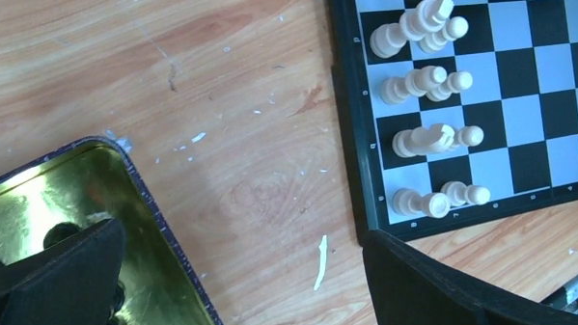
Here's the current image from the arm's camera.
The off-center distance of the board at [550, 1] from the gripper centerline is 20.7 centimeters right.
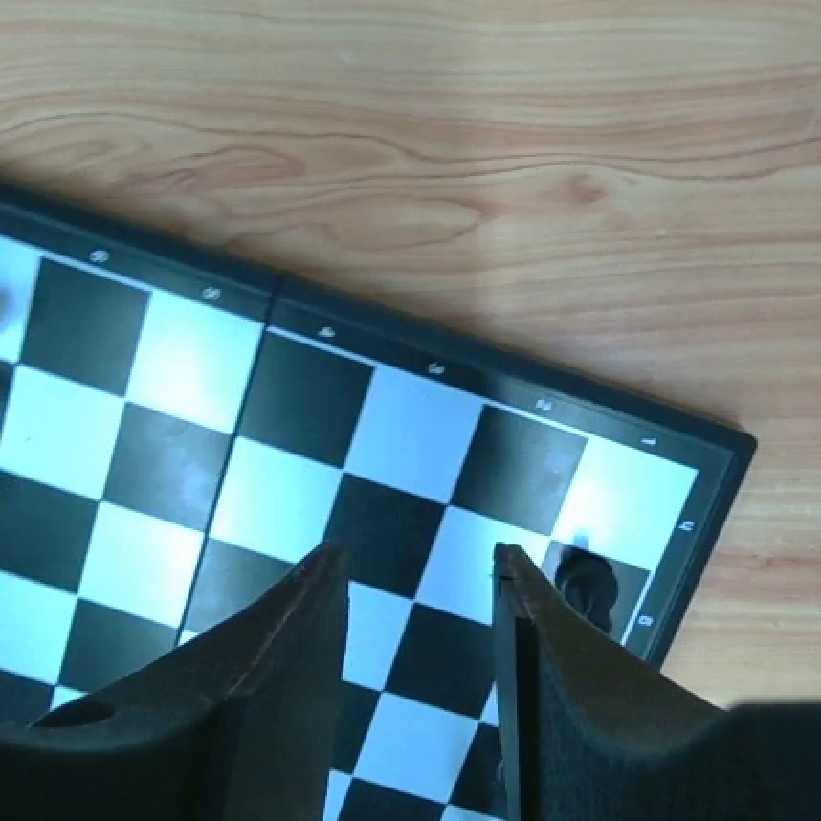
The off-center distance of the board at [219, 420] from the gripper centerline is 6.0 centimeters left.
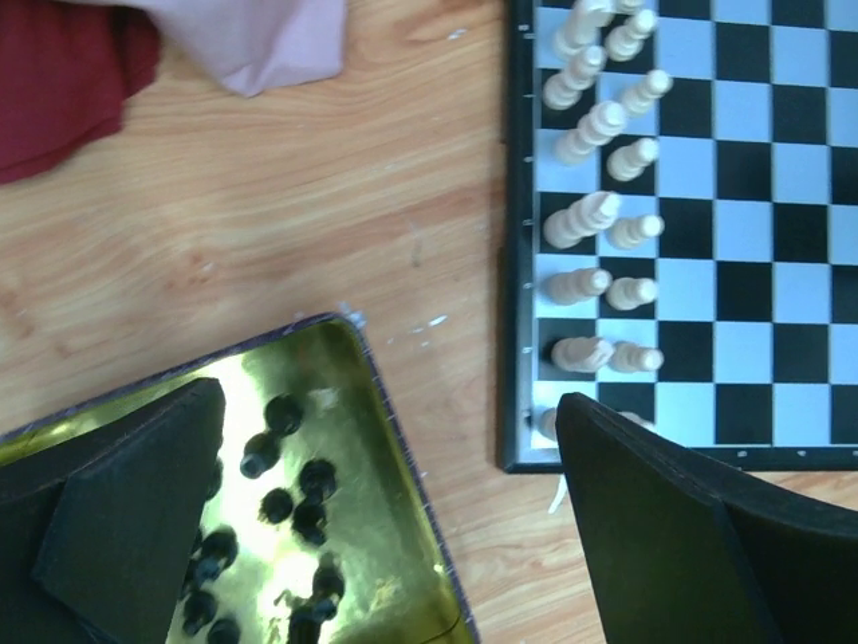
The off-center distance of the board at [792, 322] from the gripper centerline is 20.9 centimeters right.
